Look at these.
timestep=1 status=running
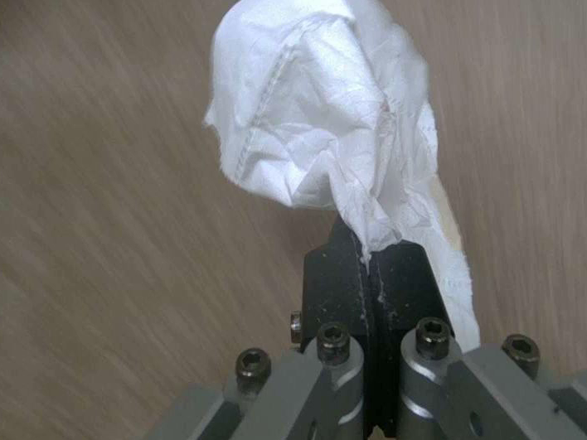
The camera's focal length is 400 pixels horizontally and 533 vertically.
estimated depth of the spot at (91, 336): 201 millimetres
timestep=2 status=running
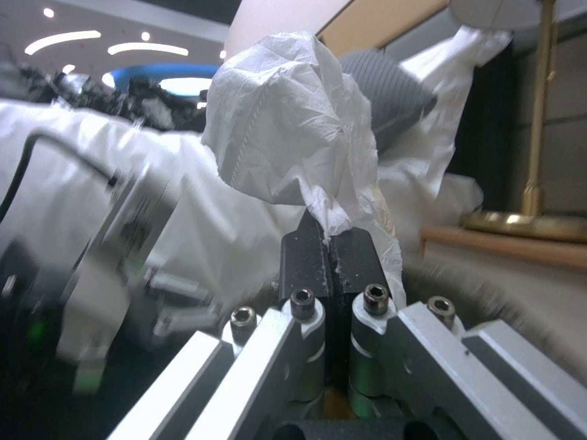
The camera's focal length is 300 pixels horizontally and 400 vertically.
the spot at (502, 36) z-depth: 648 millimetres
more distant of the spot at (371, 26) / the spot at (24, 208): the spot at (371, 26)
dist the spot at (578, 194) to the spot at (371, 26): 816 millimetres
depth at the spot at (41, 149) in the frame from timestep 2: 340 millimetres
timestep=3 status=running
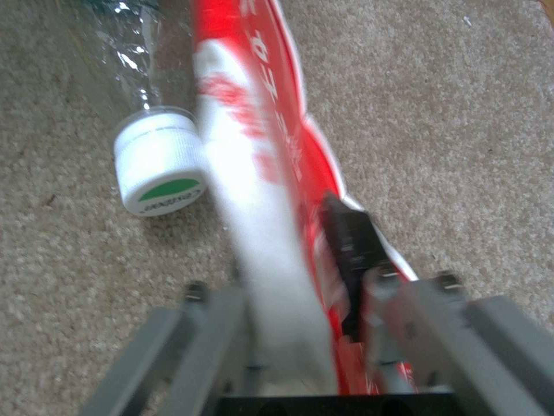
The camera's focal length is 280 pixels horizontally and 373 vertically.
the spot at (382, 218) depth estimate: 180 millimetres
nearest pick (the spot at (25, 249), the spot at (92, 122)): the spot at (25, 249)
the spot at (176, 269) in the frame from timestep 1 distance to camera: 219 millimetres
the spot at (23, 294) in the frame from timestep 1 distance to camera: 212 millimetres
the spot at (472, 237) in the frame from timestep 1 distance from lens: 230 millimetres
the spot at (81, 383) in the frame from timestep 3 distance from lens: 120 millimetres
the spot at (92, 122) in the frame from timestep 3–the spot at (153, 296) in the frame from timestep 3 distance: 79 millimetres
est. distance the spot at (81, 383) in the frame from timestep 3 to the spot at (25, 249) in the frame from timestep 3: 53 millimetres
